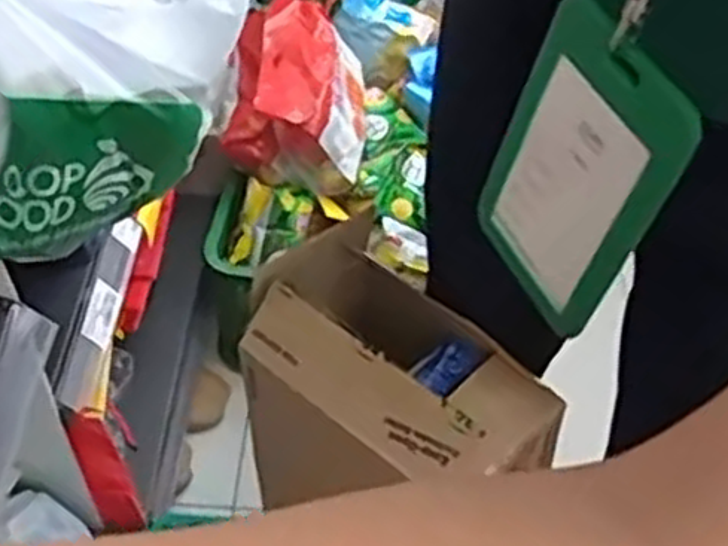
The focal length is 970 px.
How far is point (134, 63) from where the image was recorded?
0.67 m

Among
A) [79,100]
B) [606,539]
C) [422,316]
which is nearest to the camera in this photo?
[606,539]

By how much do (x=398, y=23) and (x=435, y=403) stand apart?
97.6 cm

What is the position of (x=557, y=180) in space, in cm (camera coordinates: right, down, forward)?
(6.7, -3.2, 33.5)

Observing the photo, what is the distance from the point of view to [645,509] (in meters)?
0.22

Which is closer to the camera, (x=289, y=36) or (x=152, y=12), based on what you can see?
(x=152, y=12)

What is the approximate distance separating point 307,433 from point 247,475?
0.59 m

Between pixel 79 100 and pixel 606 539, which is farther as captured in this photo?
pixel 79 100

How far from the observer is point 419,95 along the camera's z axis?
147.7 cm

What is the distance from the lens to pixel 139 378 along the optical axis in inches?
51.24

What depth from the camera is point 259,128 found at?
1357 millimetres

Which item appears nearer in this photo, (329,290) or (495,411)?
(495,411)

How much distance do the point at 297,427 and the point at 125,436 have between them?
50.1cm

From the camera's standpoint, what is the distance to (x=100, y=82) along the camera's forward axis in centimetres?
65.9

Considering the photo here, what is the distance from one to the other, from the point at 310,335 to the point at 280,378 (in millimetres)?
44

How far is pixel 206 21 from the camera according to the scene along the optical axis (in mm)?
700

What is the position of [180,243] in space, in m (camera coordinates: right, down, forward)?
(-0.261, -0.043, 1.381)

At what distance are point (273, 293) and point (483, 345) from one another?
0.18 metres

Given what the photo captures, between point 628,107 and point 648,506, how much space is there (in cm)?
13.1

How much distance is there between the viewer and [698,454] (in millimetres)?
233

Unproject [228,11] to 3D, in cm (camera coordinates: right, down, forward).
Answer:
(-10.0, -19.3, 71.1)

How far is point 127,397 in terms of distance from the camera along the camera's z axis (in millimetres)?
1283

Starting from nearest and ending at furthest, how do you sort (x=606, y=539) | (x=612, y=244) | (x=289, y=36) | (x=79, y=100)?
1. (x=606, y=539)
2. (x=612, y=244)
3. (x=79, y=100)
4. (x=289, y=36)
